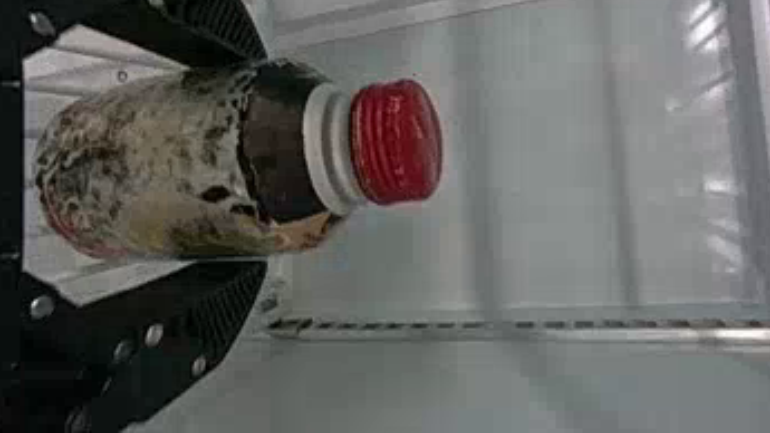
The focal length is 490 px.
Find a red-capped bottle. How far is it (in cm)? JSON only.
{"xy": [159, 166], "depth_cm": 14.1}
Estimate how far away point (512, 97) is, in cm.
28.4
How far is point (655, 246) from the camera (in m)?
0.262
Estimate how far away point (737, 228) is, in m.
0.249
